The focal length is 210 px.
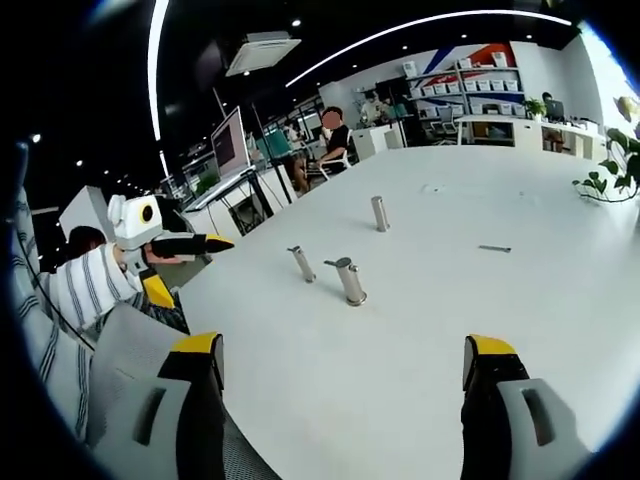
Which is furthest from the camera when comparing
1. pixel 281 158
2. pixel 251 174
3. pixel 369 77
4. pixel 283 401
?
pixel 369 77

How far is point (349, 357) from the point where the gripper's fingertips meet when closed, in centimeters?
9.7

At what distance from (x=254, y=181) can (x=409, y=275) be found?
818mm

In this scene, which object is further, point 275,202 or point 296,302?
point 275,202

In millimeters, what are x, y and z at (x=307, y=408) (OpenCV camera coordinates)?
(-25, 160, 163)

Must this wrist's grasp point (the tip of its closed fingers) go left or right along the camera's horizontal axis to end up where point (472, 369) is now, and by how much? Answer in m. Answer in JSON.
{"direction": "right", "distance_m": 0.056}

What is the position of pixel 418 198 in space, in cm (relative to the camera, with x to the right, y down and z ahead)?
(19.9, -11.0, 46.0)

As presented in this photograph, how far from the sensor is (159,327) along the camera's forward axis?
0.872ft

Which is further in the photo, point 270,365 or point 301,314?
point 301,314

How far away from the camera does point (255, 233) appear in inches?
24.08

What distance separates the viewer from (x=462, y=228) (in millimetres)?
314

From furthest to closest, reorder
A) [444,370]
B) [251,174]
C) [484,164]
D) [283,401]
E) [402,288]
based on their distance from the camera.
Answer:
[251,174] > [484,164] > [402,288] > [283,401] > [444,370]

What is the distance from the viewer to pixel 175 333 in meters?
0.291

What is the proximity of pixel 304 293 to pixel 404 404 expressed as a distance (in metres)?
0.216

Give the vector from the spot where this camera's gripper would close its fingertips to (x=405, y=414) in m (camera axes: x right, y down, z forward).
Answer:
(0.058, 0.084, 0.006)

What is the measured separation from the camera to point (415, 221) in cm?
38.2

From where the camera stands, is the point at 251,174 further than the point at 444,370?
Yes

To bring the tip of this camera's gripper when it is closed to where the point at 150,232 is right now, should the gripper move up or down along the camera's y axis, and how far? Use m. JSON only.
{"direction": "up", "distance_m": 0.080}

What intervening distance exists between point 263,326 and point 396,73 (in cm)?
582.9

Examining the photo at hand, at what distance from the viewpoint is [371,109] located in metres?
3.897

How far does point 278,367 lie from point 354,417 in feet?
0.362

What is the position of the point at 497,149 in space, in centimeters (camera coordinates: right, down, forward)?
(68.7, -40.2, 62.1)

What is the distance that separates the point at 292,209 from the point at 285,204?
1.562 m

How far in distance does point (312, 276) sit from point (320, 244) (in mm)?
108

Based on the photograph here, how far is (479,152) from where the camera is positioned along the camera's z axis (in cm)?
63.8

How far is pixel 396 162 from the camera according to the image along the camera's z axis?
79.3 cm

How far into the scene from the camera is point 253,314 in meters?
0.310
